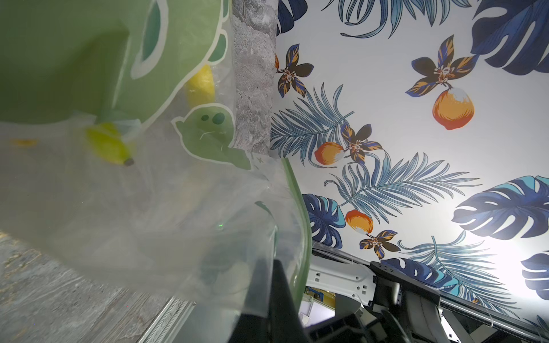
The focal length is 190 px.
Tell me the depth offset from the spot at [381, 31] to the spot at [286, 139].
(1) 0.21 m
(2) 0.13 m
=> (1)
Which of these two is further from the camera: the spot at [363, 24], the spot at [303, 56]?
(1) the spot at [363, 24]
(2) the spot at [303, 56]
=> (2)
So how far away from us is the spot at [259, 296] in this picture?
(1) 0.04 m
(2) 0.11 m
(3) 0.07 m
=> (3)
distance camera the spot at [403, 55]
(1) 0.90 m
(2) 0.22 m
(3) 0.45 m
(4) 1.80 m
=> (3)
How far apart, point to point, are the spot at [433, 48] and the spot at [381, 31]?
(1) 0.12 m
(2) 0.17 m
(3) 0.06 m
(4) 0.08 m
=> (1)
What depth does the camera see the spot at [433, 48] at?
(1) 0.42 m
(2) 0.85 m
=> (1)
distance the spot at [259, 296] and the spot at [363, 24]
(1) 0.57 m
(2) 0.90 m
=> (1)
